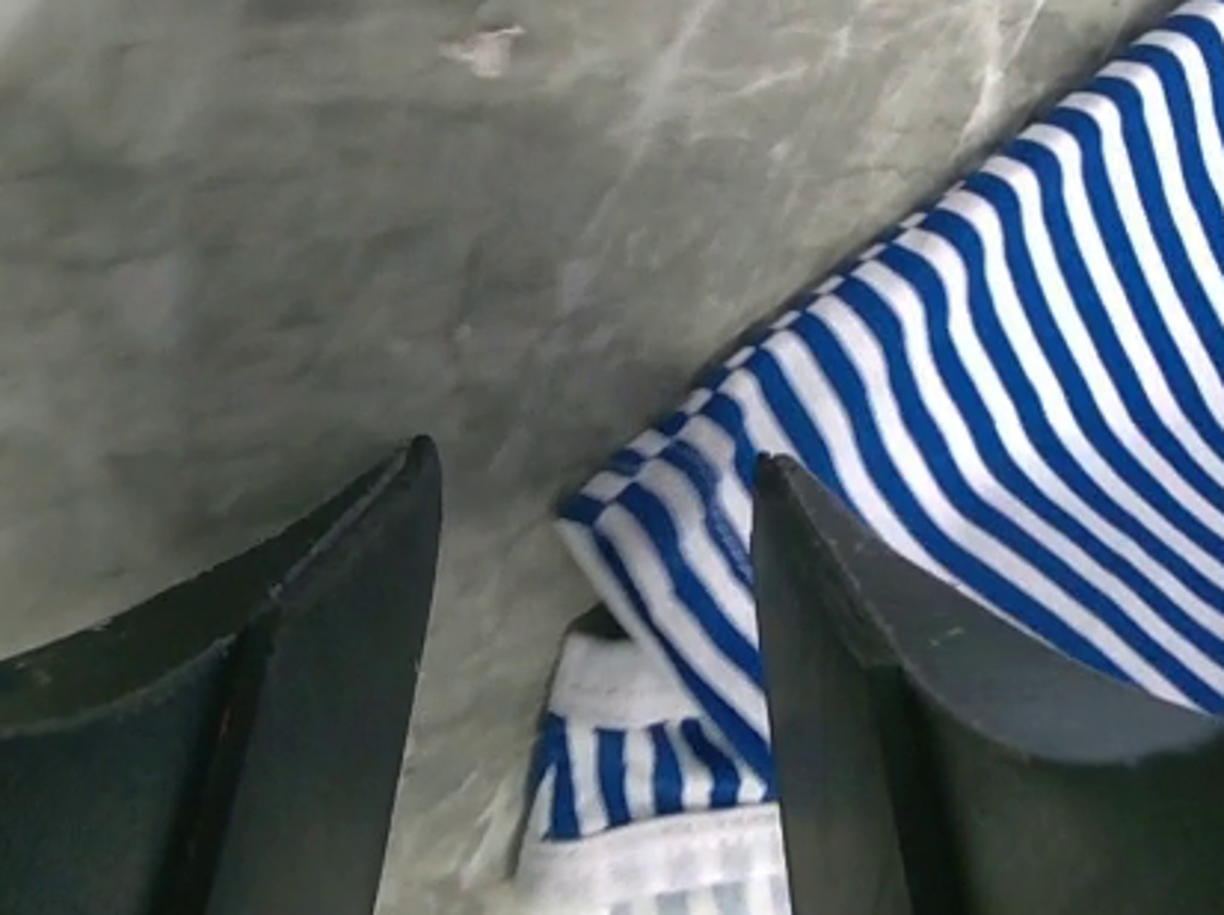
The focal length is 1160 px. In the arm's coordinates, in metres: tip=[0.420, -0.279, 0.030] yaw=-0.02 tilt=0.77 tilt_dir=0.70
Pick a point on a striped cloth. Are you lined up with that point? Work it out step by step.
Striped cloth: at (1216, 386)
Where the gripper would land if lowered vertically: (530, 429)
Gap right in the image ≈ 0.125 m
Gap up in the image ≈ -0.015 m, after correcting for the viewing angle (in raw pixels, the point is above the landing spot)
Image right, in the arm's axes = (cos(yaw), sin(yaw)) = (cos(-0.02), sin(-0.02)) = (1.000, -0.020)
Image up, in the arm's axes = (-sin(yaw), cos(yaw)) = (0.020, 1.000)
Move = gap right × image right + gap up × image up = 0.125 × (1.000, -0.020) + (-0.015) × (0.020, 1.000) = (0.125, -0.017) m
Goal = tip + move = (0.420, -0.279) + (0.125, -0.017) = (0.545, -0.296) m
Distance to move = √(0.125² + (-0.017)²) = 0.126 m
Lined up (within 0.02 m)? 0.126 ≥ 0.02, so no
